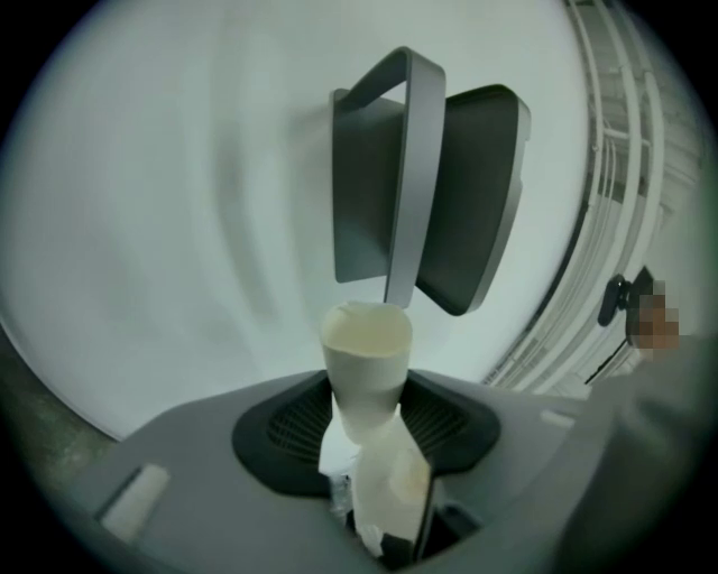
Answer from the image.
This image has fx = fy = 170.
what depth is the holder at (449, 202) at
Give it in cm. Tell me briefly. It's about 11.2 cm away.
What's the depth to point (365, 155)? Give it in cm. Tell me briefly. Somewhere near 11.4 cm.
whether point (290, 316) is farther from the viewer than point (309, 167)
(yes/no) Yes
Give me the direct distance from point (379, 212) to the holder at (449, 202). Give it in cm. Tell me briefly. Approximately 5.9 cm.
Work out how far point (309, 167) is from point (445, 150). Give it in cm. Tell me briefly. approx 10.4 cm
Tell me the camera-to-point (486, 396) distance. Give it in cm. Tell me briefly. 6.1 cm.
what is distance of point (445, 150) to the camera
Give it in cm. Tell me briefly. 10.0 cm.
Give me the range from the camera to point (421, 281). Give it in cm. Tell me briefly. I'd estimate 15.9 cm.
